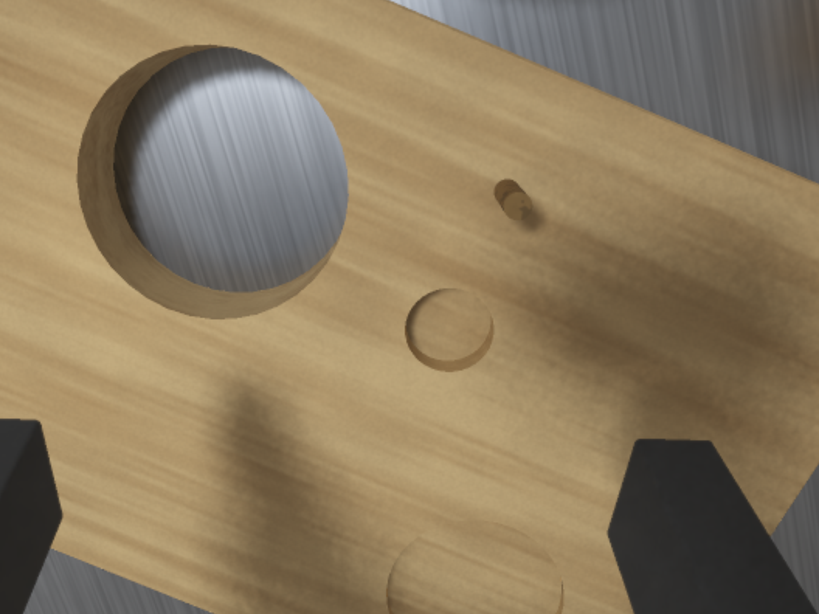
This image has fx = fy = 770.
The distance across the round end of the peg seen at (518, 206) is 5 millimeters.
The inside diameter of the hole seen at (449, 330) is 18 millimeters.
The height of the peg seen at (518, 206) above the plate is 16 millimeters.
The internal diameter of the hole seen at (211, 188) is 54 millimeters.
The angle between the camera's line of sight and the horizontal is 73°.
